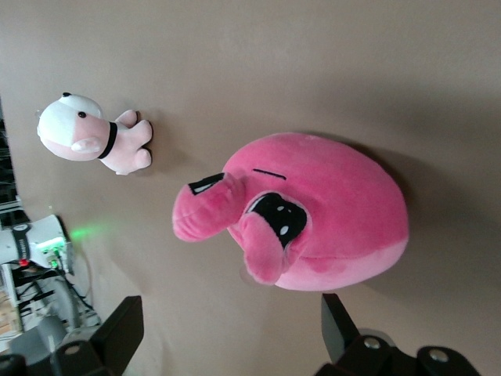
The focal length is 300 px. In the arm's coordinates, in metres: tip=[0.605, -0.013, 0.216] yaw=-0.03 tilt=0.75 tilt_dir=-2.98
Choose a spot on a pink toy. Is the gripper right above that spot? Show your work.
Pink toy: at (314, 213)
Where the gripper would land: (269, 276)
Error right in the image ≈ 0.001 m
Error up in the image ≈ 0.028 m
Image right, in the arm's axes = (cos(yaw), sin(yaw)) = (cos(-0.03), sin(-0.03)) = (1.000, -0.030)
Image up, in the arm's axes = (-sin(yaw), cos(yaw)) = (0.030, 1.000)
Move = error right × image right + error up × image up = 0.001 × (1.000, -0.030) + 0.028 × (0.030, 1.000) = (0.002, 0.028) m
Target = tip + move = (0.605, -0.013) + (0.002, 0.028) = (0.607, 0.015) m
Length of the move = √(0.002² + 0.028²) = 0.028 m
Lined up (within 0.02 m)? 0.028 ≥ 0.02, so no
